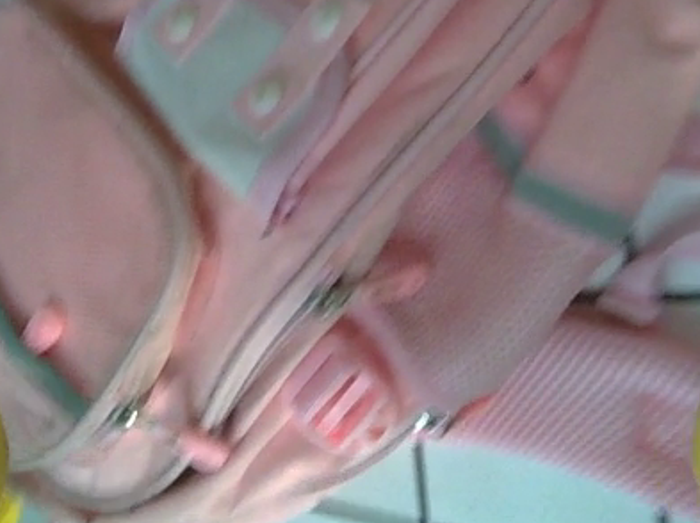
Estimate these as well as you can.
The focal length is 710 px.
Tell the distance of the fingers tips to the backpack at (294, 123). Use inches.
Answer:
around 5.8 in
